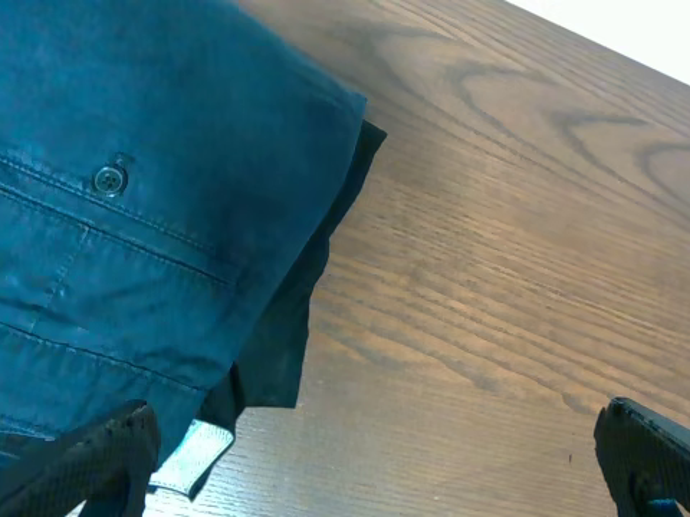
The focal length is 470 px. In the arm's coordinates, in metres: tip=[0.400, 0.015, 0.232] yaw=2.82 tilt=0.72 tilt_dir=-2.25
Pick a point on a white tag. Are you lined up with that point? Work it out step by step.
White tag: at (190, 460)
Where the gripper would land, going straight down: (278, 378)
Error right in the image ≈ -0.048 m
Error up in the image ≈ -0.045 m
Image right, in the arm's axes = (cos(yaw), sin(yaw)) = (cos(2.82), sin(2.82)) = (-0.949, 0.316)
Image up, in the arm's axes = (-sin(yaw), cos(yaw)) = (-0.316, -0.949)
Move = error right × image right + error up × image up = -0.048 × (-0.949, 0.316) + (-0.045) × (-0.316, -0.949) = (0.060, 0.028) m
Goal = tip + move = (0.400, 0.015) + (0.060, 0.028) = (0.460, 0.043) m
Distance to move = √(0.060² + 0.028²) = 0.066 m
Lined up (within 0.02 m)? 0.066 ≥ 0.02, so no
